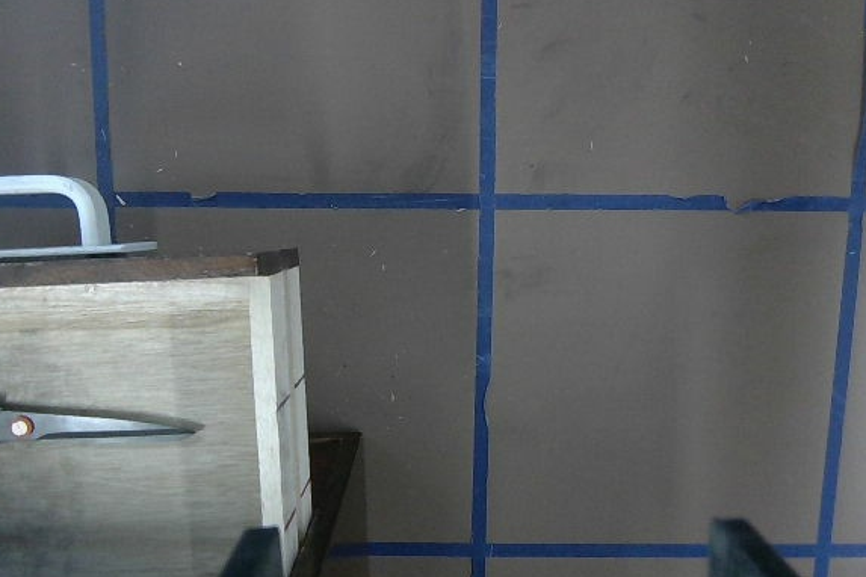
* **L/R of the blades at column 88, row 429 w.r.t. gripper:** left
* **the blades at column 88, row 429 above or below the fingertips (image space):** above
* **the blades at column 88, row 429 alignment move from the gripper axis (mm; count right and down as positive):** [-185, 33]
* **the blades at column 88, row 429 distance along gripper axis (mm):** 178
